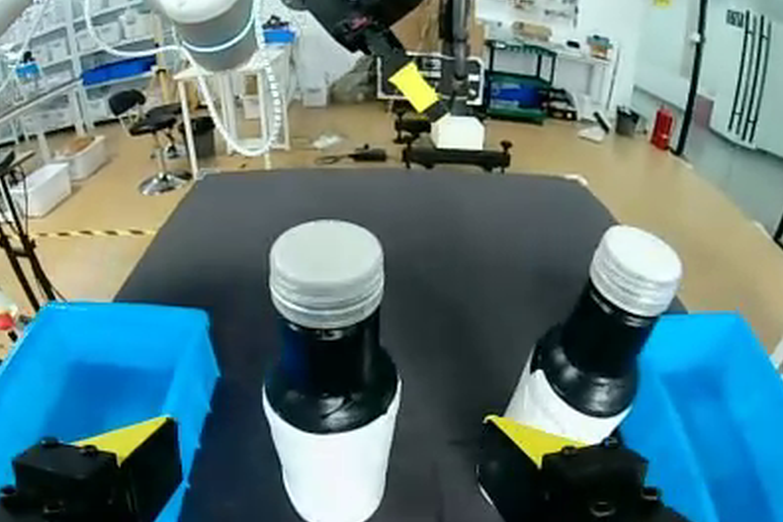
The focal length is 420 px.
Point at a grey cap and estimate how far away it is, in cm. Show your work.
Position in the image: (325, 261)
Endpoints: (269, 274), (382, 274)
Size in the image = 382 - 269 = 113 px
Actual size ≈ 3.7 cm
Depth = focal length * actual size / size in the image = 420 * 3.7 / 113 = 13.8 cm
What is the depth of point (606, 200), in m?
2.254
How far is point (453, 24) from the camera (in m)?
2.026
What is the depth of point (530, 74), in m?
3.562
